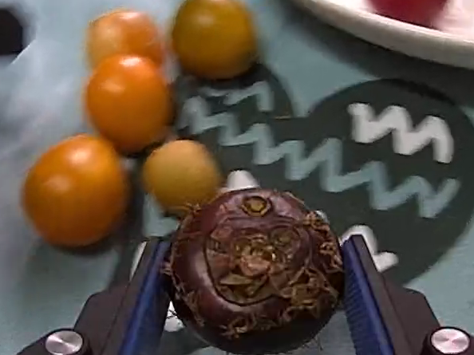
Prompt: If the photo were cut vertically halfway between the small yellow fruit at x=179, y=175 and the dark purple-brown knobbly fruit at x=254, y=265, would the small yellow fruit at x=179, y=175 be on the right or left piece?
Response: left

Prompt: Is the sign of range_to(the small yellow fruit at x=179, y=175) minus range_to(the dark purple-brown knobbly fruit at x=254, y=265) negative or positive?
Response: positive

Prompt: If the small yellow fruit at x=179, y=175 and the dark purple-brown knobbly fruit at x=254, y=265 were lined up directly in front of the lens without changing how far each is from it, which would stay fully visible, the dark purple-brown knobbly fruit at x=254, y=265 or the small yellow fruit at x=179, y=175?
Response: the dark purple-brown knobbly fruit

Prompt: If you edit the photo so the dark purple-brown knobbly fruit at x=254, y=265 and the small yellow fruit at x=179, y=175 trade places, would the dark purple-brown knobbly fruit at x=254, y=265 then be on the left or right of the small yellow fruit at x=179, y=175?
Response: left

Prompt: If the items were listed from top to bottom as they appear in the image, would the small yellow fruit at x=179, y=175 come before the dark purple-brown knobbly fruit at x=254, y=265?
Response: yes

